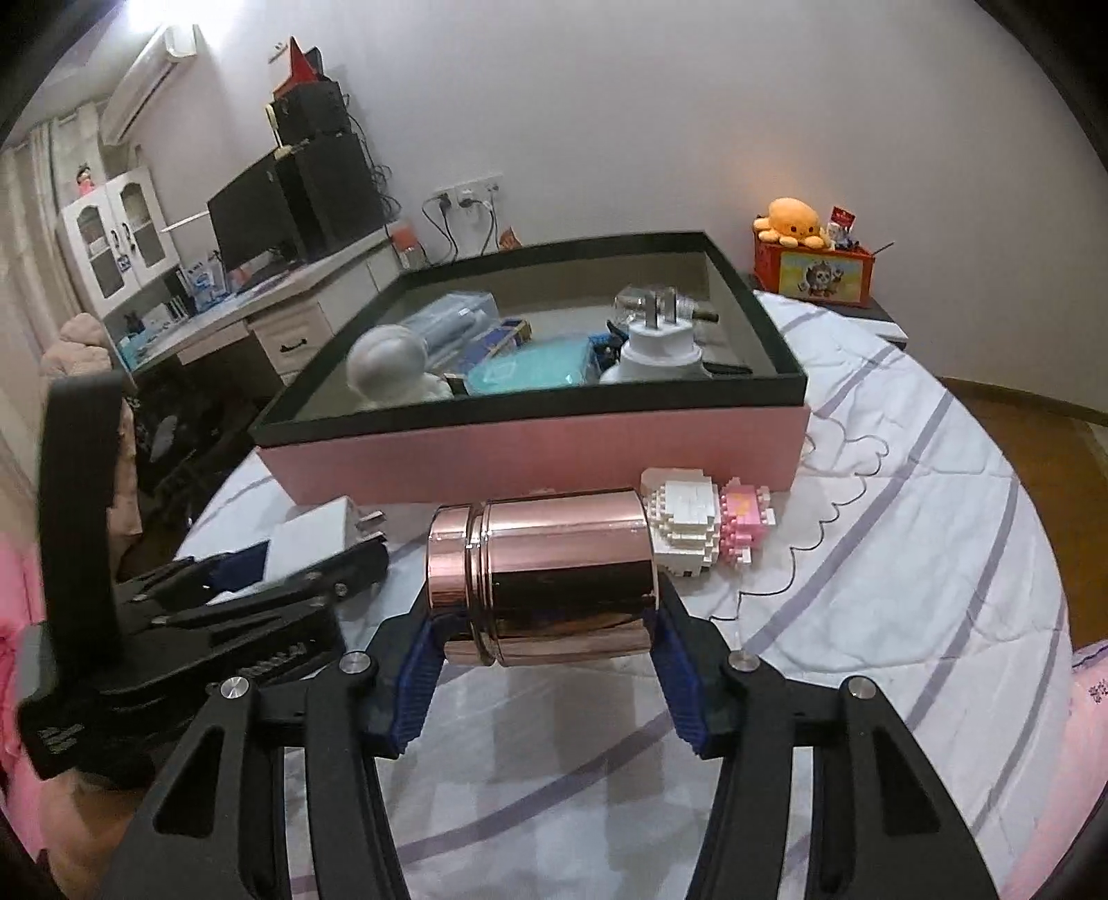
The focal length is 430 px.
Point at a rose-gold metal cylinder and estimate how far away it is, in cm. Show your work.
Position in the image: (546, 574)
Opposite edges: (427, 591), (656, 570)
Size in pixels = √((656 - 427)² + (591 - 570)²) = 230 px
Physical size ≈ 5.4 cm
Depth = focal length · physical size / size in pixels = 430 · 5.4 / 230 = 10.1 cm
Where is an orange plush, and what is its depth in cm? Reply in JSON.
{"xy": [793, 218], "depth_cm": 79.8}
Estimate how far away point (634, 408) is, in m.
0.160
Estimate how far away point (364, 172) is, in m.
1.014
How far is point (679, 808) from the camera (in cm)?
9.6
